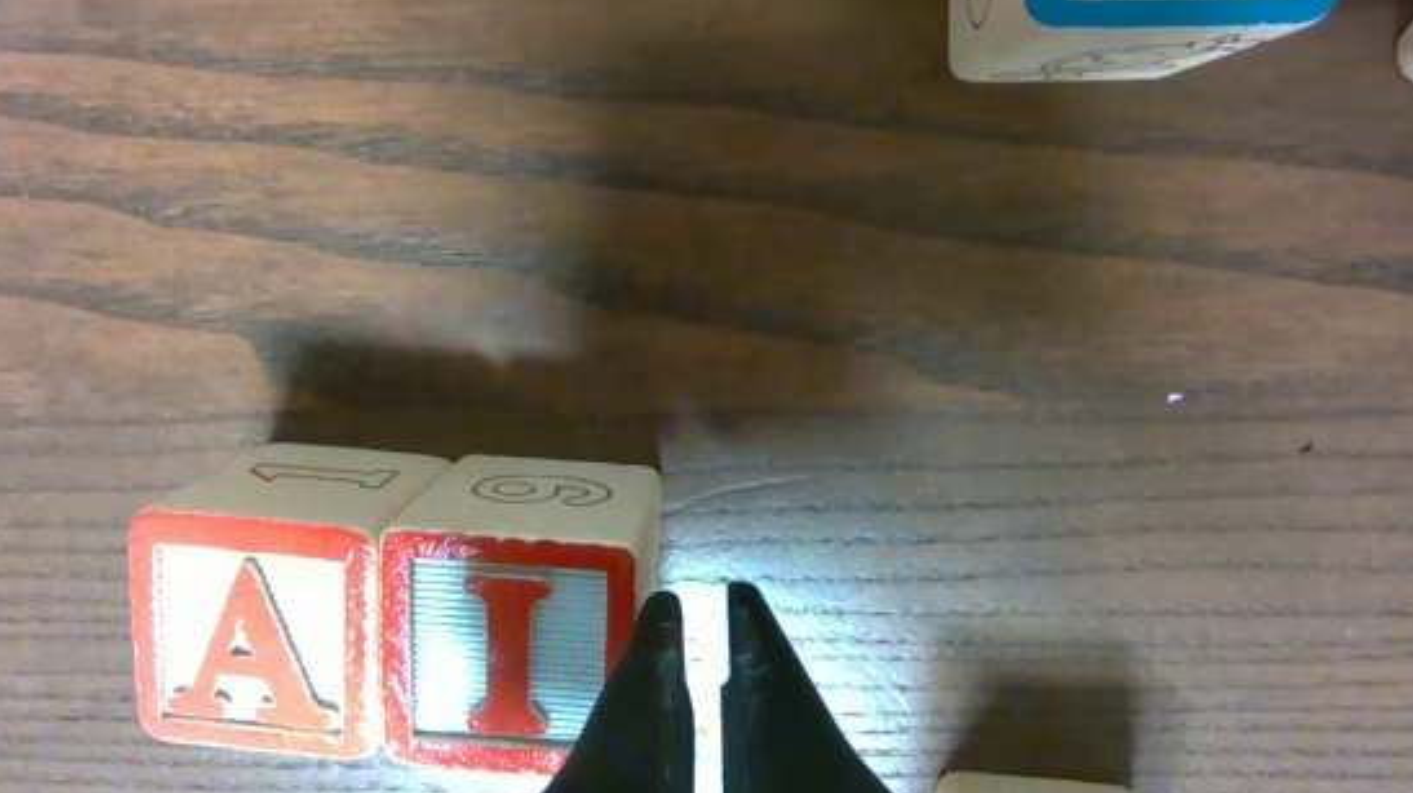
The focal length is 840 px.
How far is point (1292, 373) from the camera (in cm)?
11.5
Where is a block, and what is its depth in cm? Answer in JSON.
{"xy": [520, 546], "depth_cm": 9.3}
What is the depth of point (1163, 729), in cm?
12.4
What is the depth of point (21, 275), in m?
0.122
